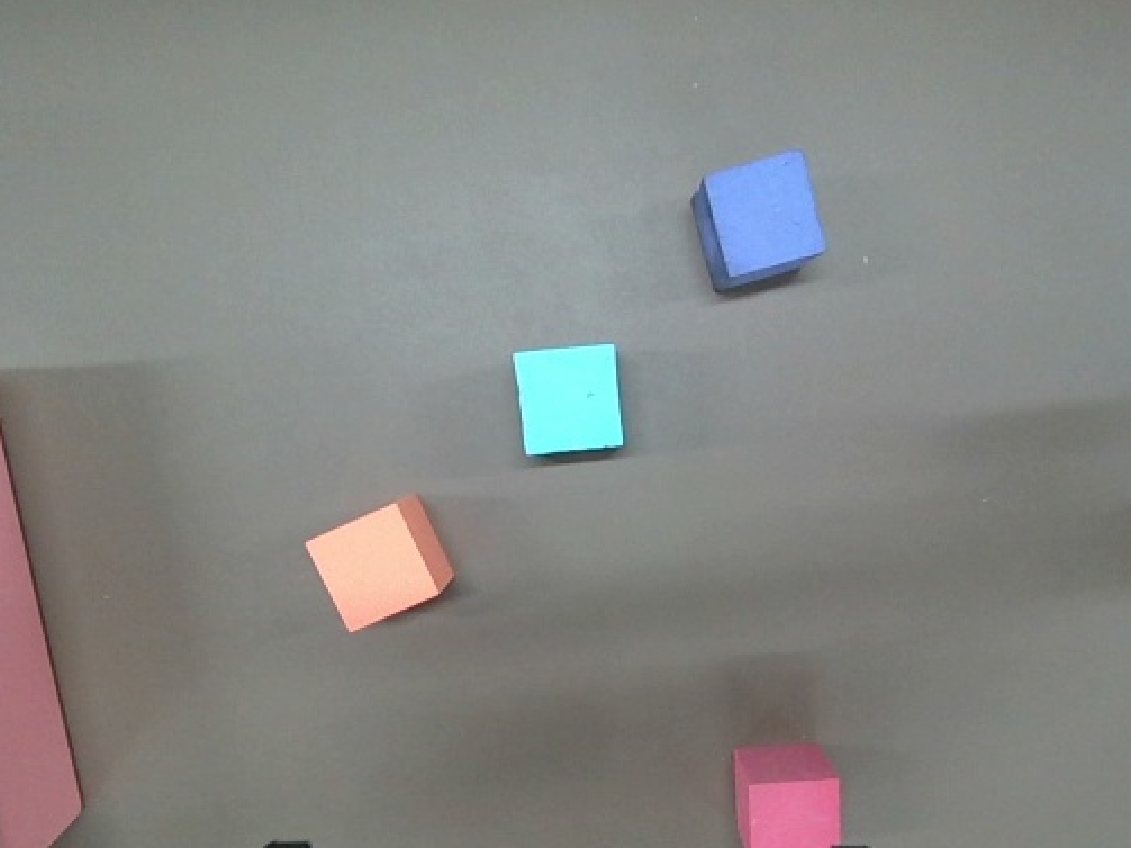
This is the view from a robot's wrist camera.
If the orange foam cube located at (381, 561) were nudged slightly to the right in the image, would the gap between it and the purple-indigo foam cube located at (754, 210) in the photo shrink? Answer: Yes.
If the red foam cube located at (785, 786) were moved slightly leftward in the frame, would it get farther from the orange foam cube located at (381, 561) in the image? Answer: No.
If the robot must leave behind whichever item appears nearer the bottom of the photo, which of the red foam cube located at (785, 786) or the orange foam cube located at (381, 561) does it take? Answer: The orange foam cube.
Placing a thin print of this photo face down on a lightbox and looking down through the paper, which side would the red foam cube located at (785, 786) appear on: left or right? Answer: Left.
